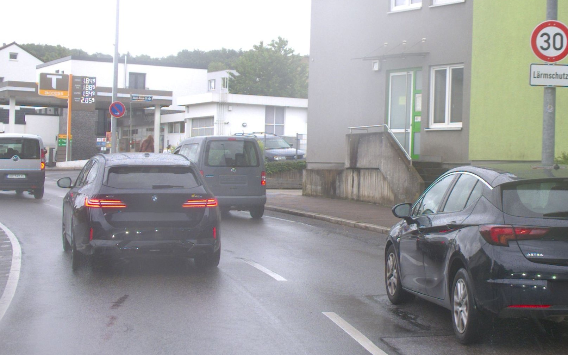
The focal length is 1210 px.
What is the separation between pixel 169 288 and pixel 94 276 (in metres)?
0.92

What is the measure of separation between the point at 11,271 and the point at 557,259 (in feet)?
28.0

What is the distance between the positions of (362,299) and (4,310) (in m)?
3.68

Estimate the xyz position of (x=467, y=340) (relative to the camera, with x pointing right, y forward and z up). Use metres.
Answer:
(1.36, 8.95, -1.20)

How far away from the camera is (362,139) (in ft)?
107

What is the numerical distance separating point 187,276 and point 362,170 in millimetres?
18424

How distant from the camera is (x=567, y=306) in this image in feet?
28.5

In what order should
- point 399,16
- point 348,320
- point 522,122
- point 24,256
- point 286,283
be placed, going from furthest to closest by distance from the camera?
point 399,16
point 522,122
point 24,256
point 286,283
point 348,320

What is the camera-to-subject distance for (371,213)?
1041 inches

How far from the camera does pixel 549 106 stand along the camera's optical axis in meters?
24.6

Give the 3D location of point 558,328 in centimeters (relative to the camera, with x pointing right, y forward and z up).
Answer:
(199, 872, -108)

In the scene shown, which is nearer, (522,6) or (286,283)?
(286,283)

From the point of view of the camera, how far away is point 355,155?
114 feet

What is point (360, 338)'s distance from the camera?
402 inches

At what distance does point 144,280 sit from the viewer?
14459 millimetres

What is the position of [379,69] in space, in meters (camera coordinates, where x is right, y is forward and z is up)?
(2.68, 33.70, 2.99)

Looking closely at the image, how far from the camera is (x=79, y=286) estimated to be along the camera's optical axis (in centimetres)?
1419

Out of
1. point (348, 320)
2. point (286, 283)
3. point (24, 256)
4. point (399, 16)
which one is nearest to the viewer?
point (348, 320)

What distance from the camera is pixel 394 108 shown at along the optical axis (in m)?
33.2

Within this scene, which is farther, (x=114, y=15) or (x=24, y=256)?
(x=114, y=15)

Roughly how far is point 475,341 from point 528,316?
43cm

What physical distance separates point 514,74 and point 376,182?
7.10m

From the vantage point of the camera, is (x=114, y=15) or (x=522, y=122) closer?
(x=522, y=122)
